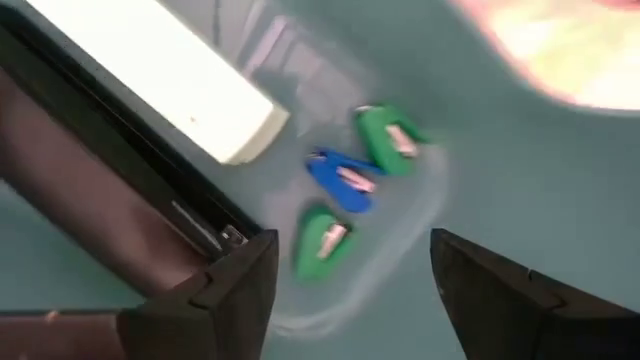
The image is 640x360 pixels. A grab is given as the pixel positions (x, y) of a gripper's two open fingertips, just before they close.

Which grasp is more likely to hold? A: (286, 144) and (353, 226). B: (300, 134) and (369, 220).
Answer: B

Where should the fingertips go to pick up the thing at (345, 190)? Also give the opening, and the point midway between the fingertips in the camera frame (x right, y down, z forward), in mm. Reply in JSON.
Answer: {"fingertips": [[346, 95], [386, 203]], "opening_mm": 63, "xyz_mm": [24, -16, 173]}

